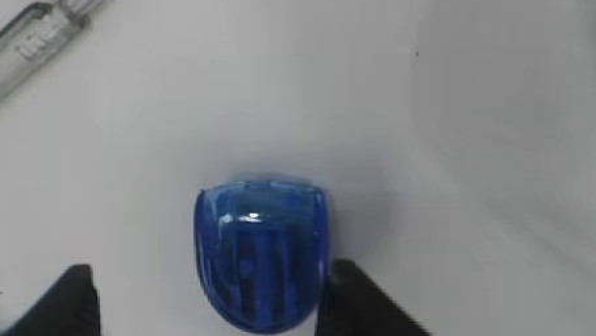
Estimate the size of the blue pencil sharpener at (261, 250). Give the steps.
Actual span ≈ 4.1 cm
Edge pixels: (261, 181), (261, 332)
Apparent span = 332 - 181 = 151 px
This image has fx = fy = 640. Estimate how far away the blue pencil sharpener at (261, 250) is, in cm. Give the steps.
Distance from the camera = focal length × actual span / apparent span = 640 × 4.1 / 151 = 17.4 cm
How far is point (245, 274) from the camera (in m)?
0.175
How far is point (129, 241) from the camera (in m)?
0.199
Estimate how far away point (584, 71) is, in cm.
16.9
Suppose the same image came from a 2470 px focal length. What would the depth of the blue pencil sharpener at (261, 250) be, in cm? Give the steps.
Distance from the camera = focal length × actual span / apparent span = 2470 × 4.1 / 151 = 67.1 cm
